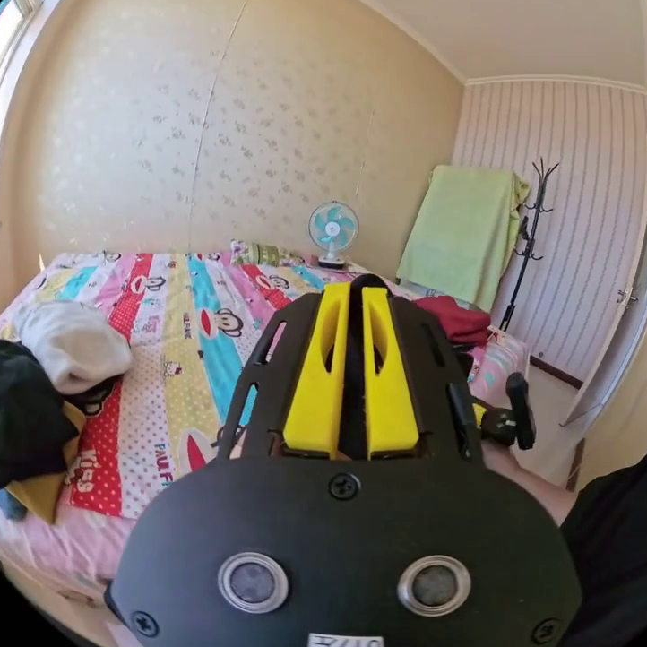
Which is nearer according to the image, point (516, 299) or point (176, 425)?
point (176, 425)

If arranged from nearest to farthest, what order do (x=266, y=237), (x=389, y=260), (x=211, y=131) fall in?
1. (x=211, y=131)
2. (x=266, y=237)
3. (x=389, y=260)

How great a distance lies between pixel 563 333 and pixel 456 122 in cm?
313.5

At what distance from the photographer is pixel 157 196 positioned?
1.56 meters

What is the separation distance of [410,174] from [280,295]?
91.32 inches

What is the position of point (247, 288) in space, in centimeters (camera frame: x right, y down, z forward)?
(-46.2, -19.9, 149.2)

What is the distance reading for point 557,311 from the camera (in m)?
1.97

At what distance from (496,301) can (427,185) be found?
1.73 metres

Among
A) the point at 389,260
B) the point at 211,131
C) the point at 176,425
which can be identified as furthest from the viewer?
the point at 389,260

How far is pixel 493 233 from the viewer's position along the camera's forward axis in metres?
2.11

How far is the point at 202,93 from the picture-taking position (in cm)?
130.5

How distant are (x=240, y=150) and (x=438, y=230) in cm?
226.6

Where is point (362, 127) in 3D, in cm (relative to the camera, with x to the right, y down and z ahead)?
(34.0, -195.6, 201.9)

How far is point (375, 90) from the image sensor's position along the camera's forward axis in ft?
6.03

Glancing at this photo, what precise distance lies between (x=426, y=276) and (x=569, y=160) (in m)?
2.25

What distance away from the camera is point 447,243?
2.51 meters

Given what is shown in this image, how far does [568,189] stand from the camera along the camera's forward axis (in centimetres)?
158.1

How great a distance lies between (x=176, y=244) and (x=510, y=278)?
334.0 cm

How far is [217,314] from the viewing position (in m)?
1.13

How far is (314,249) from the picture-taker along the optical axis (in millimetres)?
2440

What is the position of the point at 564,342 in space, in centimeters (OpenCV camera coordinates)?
(260.6, 31.8, 196.1)
